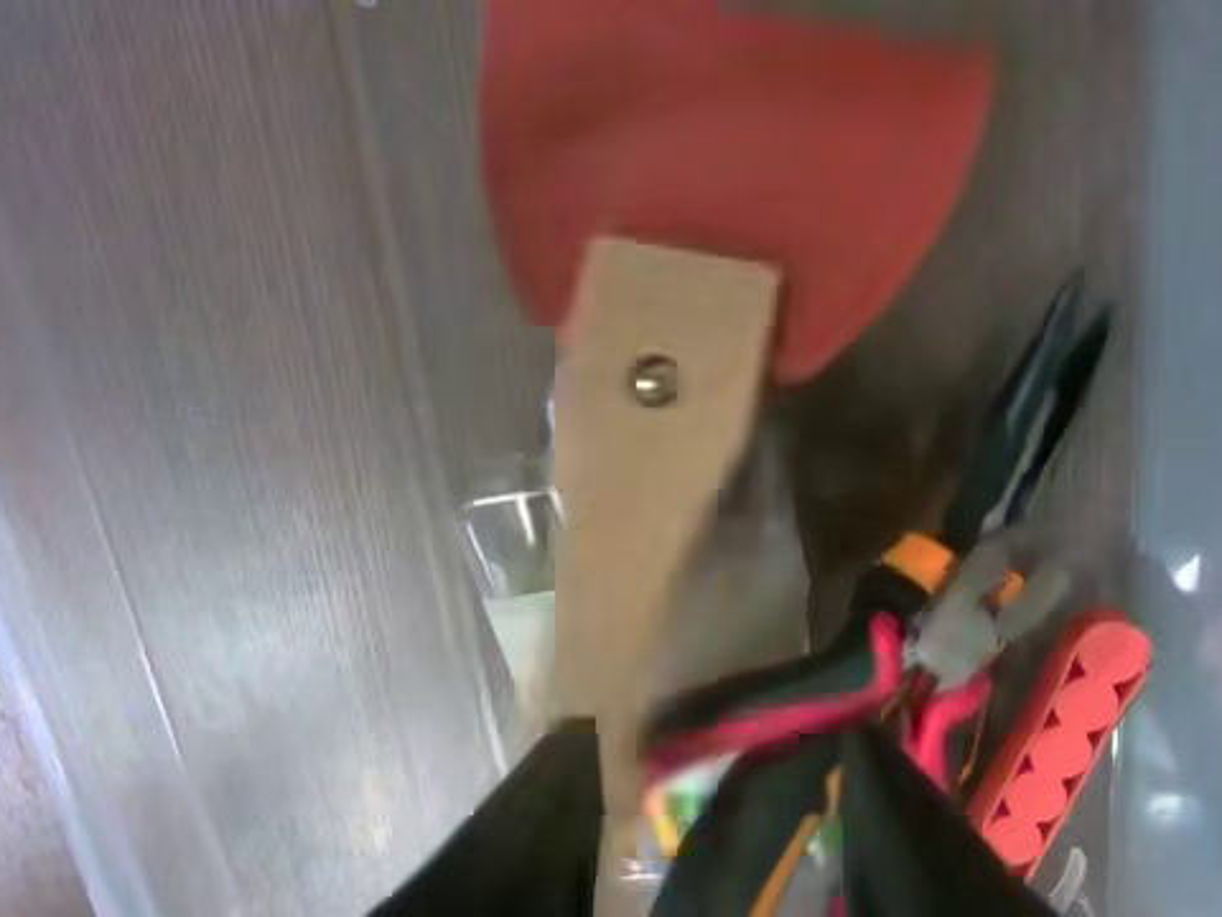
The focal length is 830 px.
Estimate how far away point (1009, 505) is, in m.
0.177
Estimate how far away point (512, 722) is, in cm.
21.7
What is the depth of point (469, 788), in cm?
22.5
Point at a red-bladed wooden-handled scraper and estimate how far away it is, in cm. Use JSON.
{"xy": [726, 149], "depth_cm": 15.7}
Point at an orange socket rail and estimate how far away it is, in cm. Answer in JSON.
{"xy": [1093, 676], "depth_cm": 18.8}
